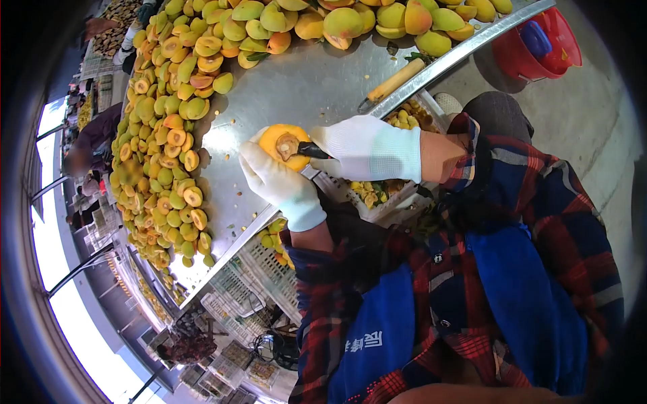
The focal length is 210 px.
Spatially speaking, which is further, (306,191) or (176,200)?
(176,200)

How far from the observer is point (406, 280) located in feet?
0.776

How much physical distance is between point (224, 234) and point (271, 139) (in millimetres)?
467

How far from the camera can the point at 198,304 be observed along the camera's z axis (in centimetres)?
177.3

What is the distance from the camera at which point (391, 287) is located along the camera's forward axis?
0.245m

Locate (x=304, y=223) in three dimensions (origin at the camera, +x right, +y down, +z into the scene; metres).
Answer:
(-0.036, 0.021, 0.264)

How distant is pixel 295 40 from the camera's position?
1.010ft

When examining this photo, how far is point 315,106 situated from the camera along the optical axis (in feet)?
1.161

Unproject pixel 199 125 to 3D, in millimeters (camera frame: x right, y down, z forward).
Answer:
(-385, -238, 469)

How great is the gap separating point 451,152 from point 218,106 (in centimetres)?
52.5

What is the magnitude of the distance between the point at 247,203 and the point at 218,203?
128 mm

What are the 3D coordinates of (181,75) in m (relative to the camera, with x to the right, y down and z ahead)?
(-0.351, -0.305, 0.305)

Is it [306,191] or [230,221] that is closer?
[306,191]

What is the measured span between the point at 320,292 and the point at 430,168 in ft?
0.784

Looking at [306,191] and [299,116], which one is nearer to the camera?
[306,191]

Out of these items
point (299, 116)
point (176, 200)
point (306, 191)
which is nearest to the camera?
point (306, 191)

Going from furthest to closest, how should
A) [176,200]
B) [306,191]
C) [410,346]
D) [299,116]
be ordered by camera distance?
[176,200]
[299,116]
[306,191]
[410,346]

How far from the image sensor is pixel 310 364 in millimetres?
201

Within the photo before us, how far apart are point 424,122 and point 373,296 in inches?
17.59

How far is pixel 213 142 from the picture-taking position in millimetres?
470

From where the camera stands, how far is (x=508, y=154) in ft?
0.510

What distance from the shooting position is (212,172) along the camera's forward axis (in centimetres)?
51.0

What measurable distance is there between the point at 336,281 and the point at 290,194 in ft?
0.524
